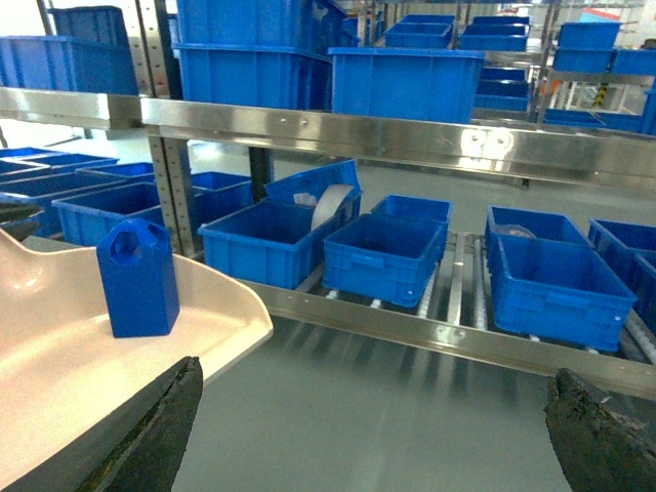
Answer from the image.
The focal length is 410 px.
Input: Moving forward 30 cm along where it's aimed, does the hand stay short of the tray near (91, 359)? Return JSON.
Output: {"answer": false}
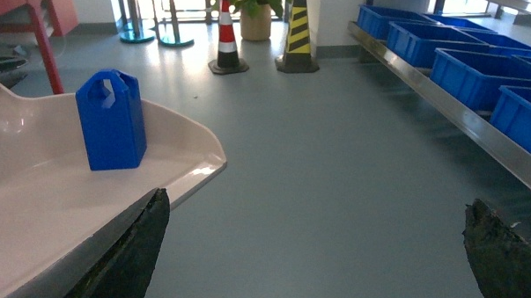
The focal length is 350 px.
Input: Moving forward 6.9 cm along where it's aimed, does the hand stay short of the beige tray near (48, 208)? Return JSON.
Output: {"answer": true}
